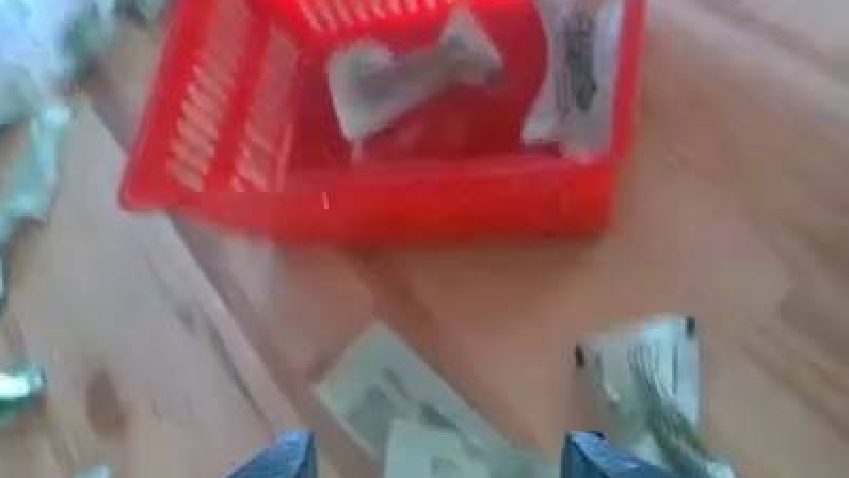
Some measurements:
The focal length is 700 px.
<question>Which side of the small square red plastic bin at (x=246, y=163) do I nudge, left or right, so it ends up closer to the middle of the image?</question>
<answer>left</answer>
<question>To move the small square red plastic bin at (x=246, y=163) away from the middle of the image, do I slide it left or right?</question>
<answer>left</answer>
